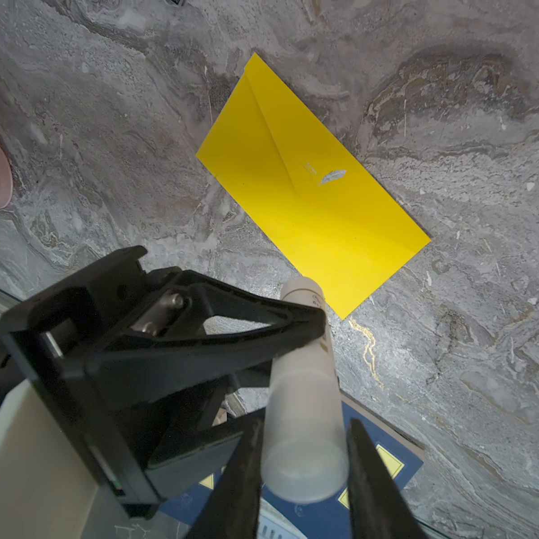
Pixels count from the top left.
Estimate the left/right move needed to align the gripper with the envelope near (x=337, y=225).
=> About 1.4 in to the right, I think.
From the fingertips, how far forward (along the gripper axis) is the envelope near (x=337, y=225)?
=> Something like 8.1 in.
